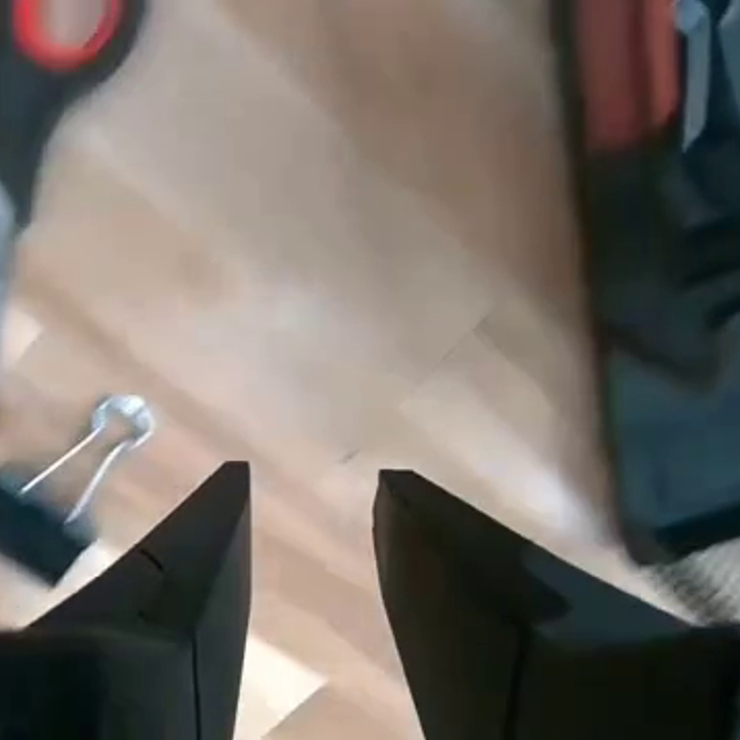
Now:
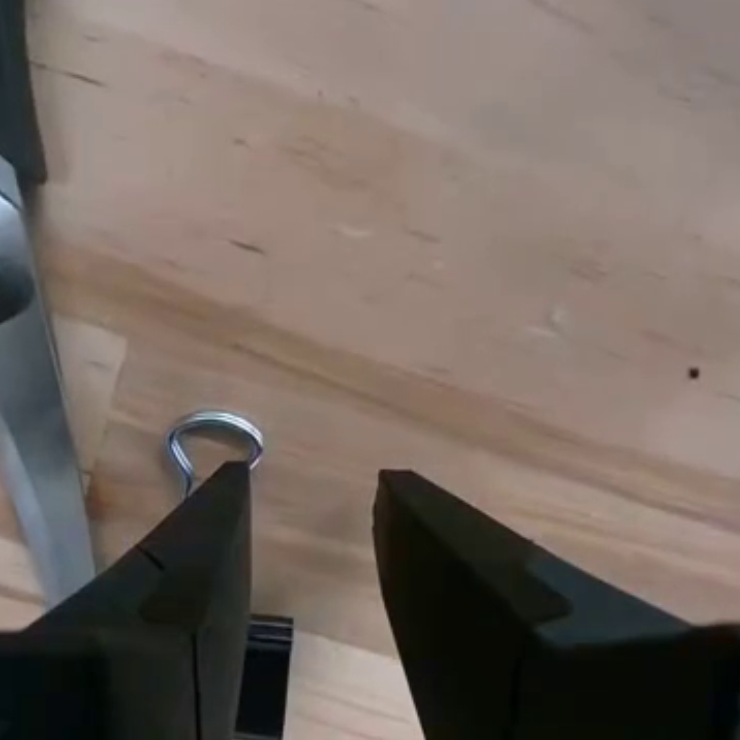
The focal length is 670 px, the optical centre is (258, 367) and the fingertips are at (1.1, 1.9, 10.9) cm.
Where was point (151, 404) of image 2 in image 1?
[43, 370]
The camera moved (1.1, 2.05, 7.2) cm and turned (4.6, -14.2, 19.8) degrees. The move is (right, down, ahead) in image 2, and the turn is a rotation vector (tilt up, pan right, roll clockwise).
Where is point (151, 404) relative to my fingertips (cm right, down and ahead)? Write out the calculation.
Same point in image 1: (43, 370)
Lens distortion: small
Without the rotation = (43, 370) rotated by (-4.6, 14.2, -19.8) degrees = (234, 464)
Shift in x = 234 − 151 = 83 px
Pixels from centre = 234 − 258 = -24 px
Depth = (focal length × move right − pixels from centre × move ahead) ÷ shift = (670 × 1.1 − (-24) × 7.2) ÷ 83 = (737 − (-172.8)) ÷ 83 = 909.8 ÷ 83 = 11.0 cm
Right of the camera = (x − centre x) × depth ÷ focal length = (151 − 258) × 11.0 ÷ 670 = -1.8 cm
Down from the camera = (y − centre y) × depth ÷ focal length = (404 − 367) × 11.0 ÷ 670 = 0.6 cm
Offset = (right, down, depth) − fingertips = (-1.8, 0.6, 11.0) − (1.1, 1.9, 10.9) = (-2.9, -1.3, 0.1) cm
Between the fingers? maybe
